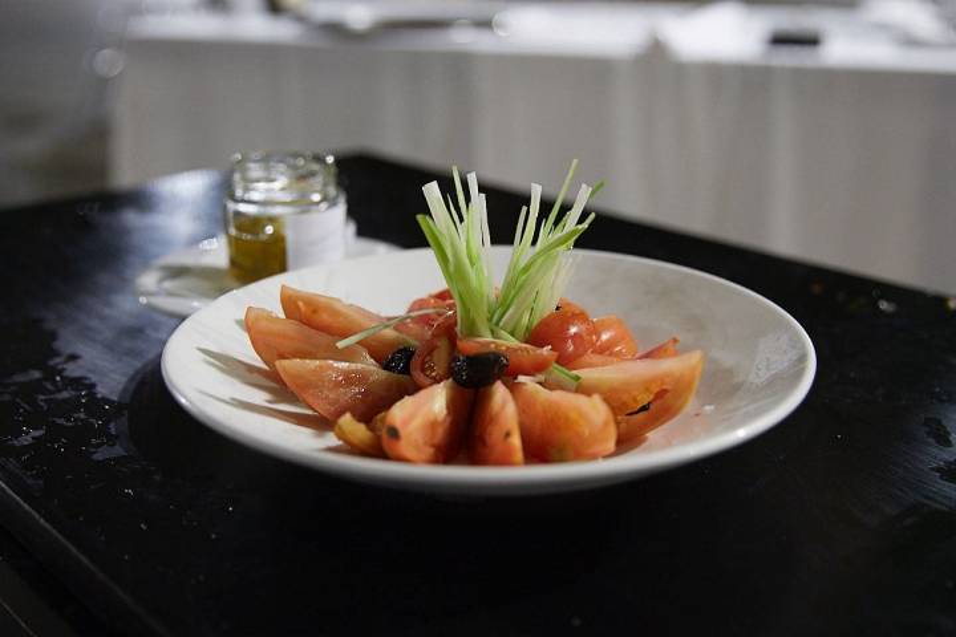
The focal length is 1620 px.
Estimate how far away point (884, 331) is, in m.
0.767
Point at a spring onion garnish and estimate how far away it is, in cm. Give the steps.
Pixel: (521, 274)
Edge pixels: (337, 343), (590, 223)
Size in the image = sqrt((590 - 337)^2 + (343 - 223)^2) = 280 px
True size ≈ 11.0 cm
Depth = focal length * true size / size in the image = 1620 * 11.0 / 280 = 63.6 cm
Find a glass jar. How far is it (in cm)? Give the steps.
Pixel: (283, 212)
Edge pixels: (239, 280), (320, 153)
Size in the image = sqrt((320 - 239)^2 + (280 - 153)^2) = 151 px
True size ≈ 7.6 cm
Depth = focal length * true size / size in the image = 1620 * 7.6 / 151 = 81.5 cm
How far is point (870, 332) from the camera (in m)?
0.765
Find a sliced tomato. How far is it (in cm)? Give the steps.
Pixel: (344, 386)
Edge pixels: (282, 378), (413, 392)
Size in the image = sqrt((413 - 282)^2 + (392 - 378)^2) = 132 px
True size ≈ 4.9 cm
Depth = focal length * true size / size in the image = 1620 * 4.9 / 132 = 60.1 cm
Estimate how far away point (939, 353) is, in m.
0.736
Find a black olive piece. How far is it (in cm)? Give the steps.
Pixel: (478, 369)
Edge pixels: (452, 374), (507, 362)
Size in the image = sqrt((507 - 452)^2 + (374 - 362)^2) = 56 px
True size ≈ 2.0 cm
Depth = focal length * true size / size in the image = 1620 * 2.0 / 56 = 57.9 cm
